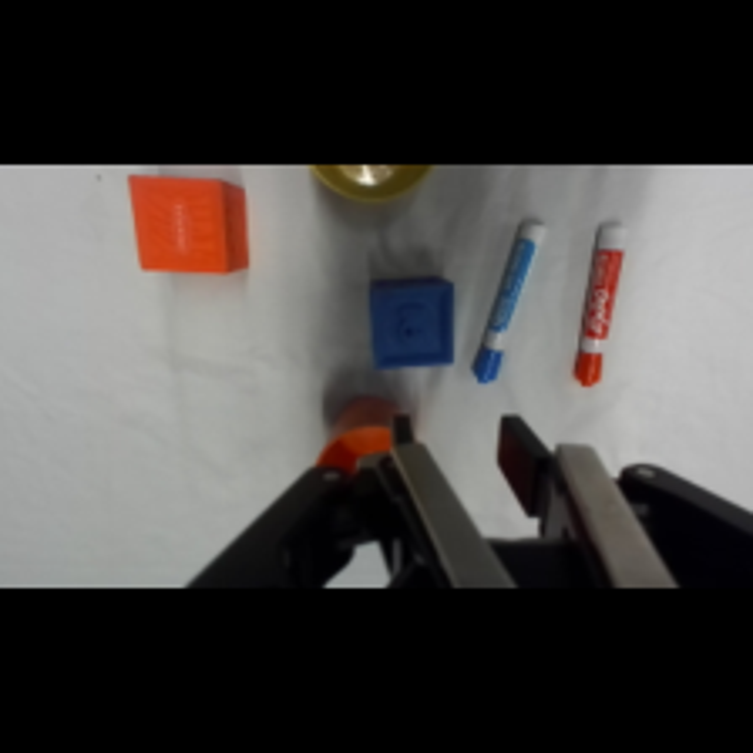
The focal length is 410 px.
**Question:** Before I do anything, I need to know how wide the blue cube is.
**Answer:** 5.4 centimeters.

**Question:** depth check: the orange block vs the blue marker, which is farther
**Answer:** The blue marker.

